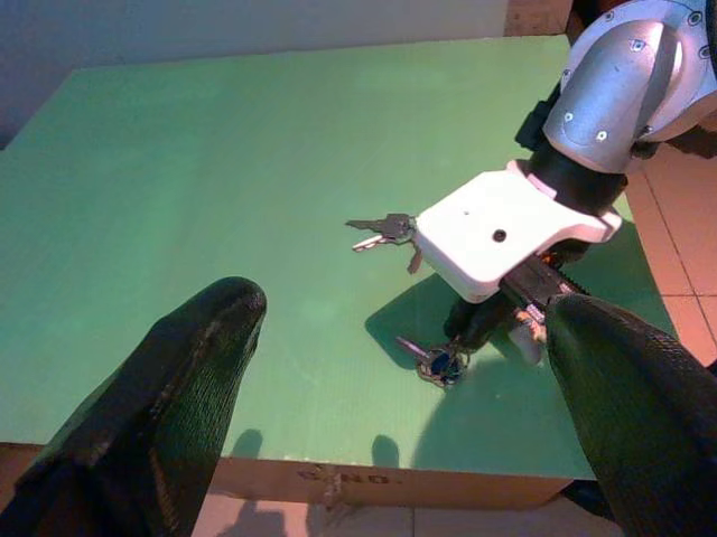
camera depth of the surface at 657,19:
16.9 centimeters
measured distance the surface at 42,184 to the surface at 227,92:
19.6 centimeters
3D dist the surface at 456,194 to the surface at 501,421:
13.3 centimeters
range the surface at 140,366 to the surface at 657,19:
20.8 centimeters
